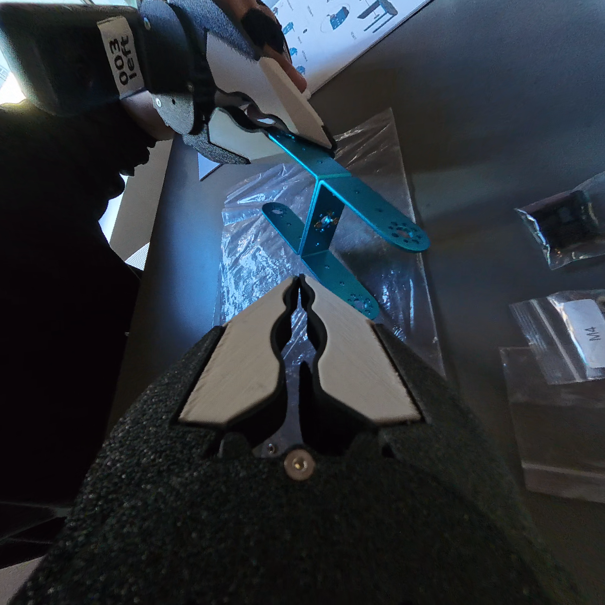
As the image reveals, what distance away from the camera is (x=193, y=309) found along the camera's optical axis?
0.251m

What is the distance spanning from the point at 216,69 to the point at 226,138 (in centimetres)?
3.8

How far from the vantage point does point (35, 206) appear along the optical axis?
27.0 centimetres

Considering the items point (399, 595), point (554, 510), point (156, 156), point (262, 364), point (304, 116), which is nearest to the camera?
point (399, 595)

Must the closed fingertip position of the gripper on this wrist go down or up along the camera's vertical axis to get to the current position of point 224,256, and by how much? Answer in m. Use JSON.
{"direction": "up", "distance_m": 0.031}

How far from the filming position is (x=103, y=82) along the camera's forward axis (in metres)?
0.163

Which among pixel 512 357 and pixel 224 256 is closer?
pixel 512 357

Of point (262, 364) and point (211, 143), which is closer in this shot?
point (262, 364)

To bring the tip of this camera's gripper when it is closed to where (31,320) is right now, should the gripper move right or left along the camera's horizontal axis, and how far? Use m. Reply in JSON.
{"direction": "left", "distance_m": 0.260}

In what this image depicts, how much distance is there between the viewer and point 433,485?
0.048m

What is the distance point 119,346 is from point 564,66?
44.7 cm

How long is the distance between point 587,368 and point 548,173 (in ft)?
0.336

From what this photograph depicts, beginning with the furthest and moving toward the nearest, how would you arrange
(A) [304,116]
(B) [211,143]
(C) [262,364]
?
(B) [211,143] > (A) [304,116] > (C) [262,364]

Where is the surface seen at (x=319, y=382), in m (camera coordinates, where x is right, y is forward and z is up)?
(0.005, 0.074, -0.023)

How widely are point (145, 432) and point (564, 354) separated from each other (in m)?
0.163

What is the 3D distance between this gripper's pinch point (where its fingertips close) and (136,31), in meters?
0.204

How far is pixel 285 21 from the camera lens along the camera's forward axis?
309 millimetres

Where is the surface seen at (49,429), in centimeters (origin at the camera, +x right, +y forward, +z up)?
(-24.4, 24.5, -12.3)

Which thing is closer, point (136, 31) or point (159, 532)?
point (159, 532)

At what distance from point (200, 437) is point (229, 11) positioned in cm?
21.7

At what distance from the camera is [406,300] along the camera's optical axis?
0.155 metres

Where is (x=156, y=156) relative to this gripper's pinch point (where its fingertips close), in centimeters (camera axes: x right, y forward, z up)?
(-97.9, 155.0, 96.4)

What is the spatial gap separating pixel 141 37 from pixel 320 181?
17.3 cm

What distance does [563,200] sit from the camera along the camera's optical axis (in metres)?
0.129

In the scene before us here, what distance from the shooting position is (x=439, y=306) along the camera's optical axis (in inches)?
5.70

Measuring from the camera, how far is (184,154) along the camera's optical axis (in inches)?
13.98

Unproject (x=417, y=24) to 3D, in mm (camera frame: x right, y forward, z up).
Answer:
(97, 213, 233)
